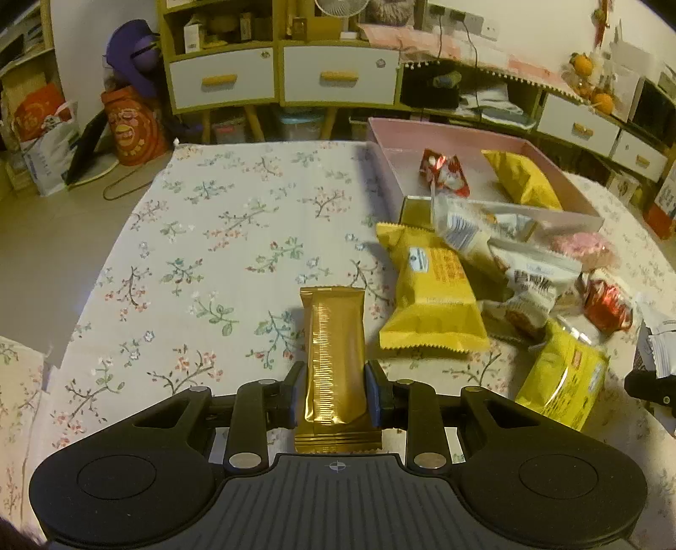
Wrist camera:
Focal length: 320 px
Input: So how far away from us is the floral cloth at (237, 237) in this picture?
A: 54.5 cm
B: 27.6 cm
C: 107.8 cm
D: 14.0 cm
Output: B: 27.6 cm
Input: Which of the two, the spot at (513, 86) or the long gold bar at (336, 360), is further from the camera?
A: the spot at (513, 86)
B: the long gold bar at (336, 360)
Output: A: the spot at (513, 86)
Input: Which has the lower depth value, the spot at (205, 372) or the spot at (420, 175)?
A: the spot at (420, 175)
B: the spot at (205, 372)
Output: B: the spot at (205, 372)
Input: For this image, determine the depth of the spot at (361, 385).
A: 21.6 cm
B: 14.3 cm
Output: B: 14.3 cm
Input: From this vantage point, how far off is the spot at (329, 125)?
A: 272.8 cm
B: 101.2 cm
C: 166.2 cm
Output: B: 101.2 cm
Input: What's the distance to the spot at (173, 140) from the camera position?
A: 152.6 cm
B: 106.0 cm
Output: B: 106.0 cm
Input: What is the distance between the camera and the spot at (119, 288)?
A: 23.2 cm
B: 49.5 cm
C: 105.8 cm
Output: A: 23.2 cm
